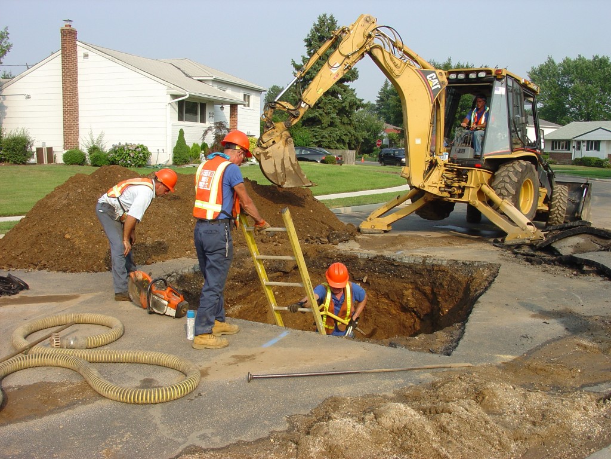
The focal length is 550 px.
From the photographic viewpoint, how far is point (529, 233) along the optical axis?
10.4 m

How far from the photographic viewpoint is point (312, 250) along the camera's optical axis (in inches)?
396

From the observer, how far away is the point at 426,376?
4730 millimetres

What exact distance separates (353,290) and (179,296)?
2142 millimetres

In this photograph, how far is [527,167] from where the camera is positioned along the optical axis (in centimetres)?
1123

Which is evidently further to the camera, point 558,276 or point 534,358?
point 558,276

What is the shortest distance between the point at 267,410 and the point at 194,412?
543 millimetres

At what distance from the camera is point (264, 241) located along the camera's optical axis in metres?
10.4

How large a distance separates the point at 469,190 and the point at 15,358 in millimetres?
8815

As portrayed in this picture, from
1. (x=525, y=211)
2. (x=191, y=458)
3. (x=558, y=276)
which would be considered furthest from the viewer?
(x=525, y=211)

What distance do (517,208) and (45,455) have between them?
32.2 feet

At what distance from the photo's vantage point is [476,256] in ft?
32.4

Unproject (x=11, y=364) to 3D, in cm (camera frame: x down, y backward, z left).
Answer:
(116, -471, 252)

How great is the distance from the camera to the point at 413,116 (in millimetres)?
11141

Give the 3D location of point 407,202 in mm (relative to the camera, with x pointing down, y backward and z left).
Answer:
(-907, -18406, -3420)

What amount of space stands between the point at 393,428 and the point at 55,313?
4480 millimetres

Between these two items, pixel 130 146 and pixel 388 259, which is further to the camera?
pixel 130 146

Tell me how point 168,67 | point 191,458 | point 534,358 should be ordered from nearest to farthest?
1. point 191,458
2. point 534,358
3. point 168,67

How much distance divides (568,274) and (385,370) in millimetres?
5113

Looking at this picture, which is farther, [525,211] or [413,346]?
[525,211]

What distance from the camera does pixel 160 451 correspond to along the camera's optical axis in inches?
141

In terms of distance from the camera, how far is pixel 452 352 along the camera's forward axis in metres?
5.34

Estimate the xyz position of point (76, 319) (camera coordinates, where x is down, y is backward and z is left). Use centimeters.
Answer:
(97, -593, 247)
